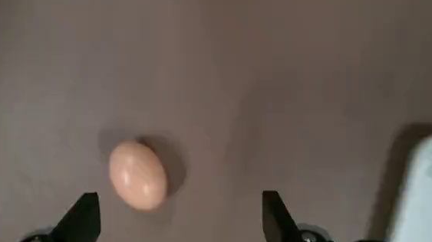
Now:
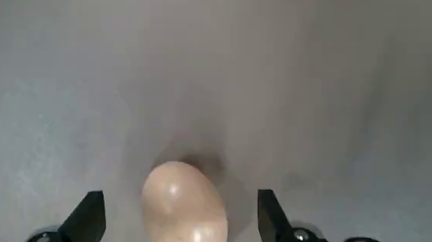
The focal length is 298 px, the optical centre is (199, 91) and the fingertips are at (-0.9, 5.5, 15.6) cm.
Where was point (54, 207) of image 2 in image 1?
[48, 186]
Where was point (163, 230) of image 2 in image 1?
[123, 185]
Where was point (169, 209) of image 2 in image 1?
[127, 173]
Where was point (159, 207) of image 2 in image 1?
[120, 172]
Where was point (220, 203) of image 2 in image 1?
[161, 167]
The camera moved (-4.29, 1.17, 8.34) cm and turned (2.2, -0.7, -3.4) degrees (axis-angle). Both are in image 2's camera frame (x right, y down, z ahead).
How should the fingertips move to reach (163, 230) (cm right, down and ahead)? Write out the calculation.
In image 1: (123, 185)
Lens distortion: small
Corrected for the turn = (123, 185) rotated by (-2.2, 0.7, 3.4) degrees = (120, 193)
Disparity in x = 120 - 163 = -43 px
Pixels from centre = 120 - 199 = -79 px
Depth = (focal length * move right - pixels from centre * move ahead) / disparity = (298 * (-4.29) - (-79) * 8.34) / (-43) = (-1278.42 - (-658.86)) / (-43) = -619.56 / (-43) = 14.4 cm
Right of the camera = (x - centre x) * depth / focal length = (163 - 199) * 14.4 / 298 = -1.7 cm
Down from the camera = (y - centre y) * depth / focal length = (230 - 91) * 14.4 / 298 = 6.7 cm
Offset = (right, down, depth) - fingertips = (-1.7, 6.7, 14.4) - (-0.9, 5.5, 15.6) = (-0.8, 1.2, -1.2) cm
Would closing now pinch that exact spot? maybe
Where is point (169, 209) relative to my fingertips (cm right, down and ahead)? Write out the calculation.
In image 1: (127, 173)
Lens distortion: small
Corrected for the turn = (127, 173) rotated by (-2.2, 0.7, 3.4) degrees = (125, 181)
Disparity in x = 125 - 169 = -44 px
Pixels from centre = 125 - 199 = -74 px
Depth = (focal length * move right - pixels from centre * move ahead) / disparity = (298 * (-4.29) - (-74) * 8.34) / (-44) = (-1278.42 - (-617.16)) / (-44) = -661.26 / (-44) = 15.0 cm
Right of the camera = (x - centre x) * depth / focal length = (169 - 199) * 15.0 / 298 = -1.5 cm
Down from the camera = (y - centre y) * depth / focal length = (209 - 91) * 15.0 / 298 = 5.9 cm
Offset = (right, down, depth) - fingertips = (-1.5, 5.9, 15.0) - (-0.9, 5.5, 15.6) = (-0.6, 0.4, -0.6) cm
Would closing now pinch that exact spot? yes
